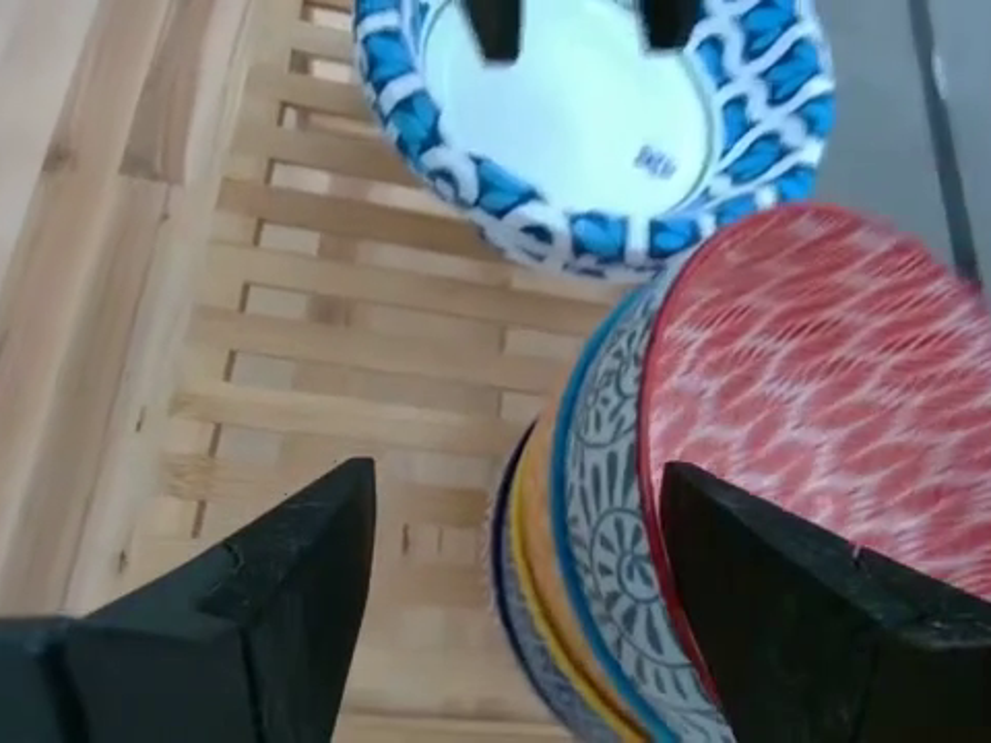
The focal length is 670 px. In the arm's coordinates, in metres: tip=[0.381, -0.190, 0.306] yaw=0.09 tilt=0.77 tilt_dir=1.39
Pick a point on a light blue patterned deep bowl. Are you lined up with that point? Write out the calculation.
Light blue patterned deep bowl: pixel (756, 58)
Where the gripper would land if lowered vertically: (394, 568)
Error right in the picture ≈ 0.133 m
Error up in the picture ≈ 0.201 m
Picture right, in the arm's axes = (cos(yaw), sin(yaw)) = (cos(0.09), sin(0.09)) = (0.996, 0.090)
Picture up, in the arm's axes = (-sin(yaw), cos(yaw)) = (-0.090, 0.996)
Move = error right × picture right + error up × picture up = 0.133 × (0.996, 0.090) + 0.201 × (-0.090, 0.996) = (0.114, 0.212) m
New position = tip + move = (0.381, -0.190) + (0.114, 0.212) = (0.495, 0.022) m
Length of the move = √(0.114² + 0.212²) = 0.241 m
Lined up (within 0.02 m)? 0.241 ≥ 0.02, so no
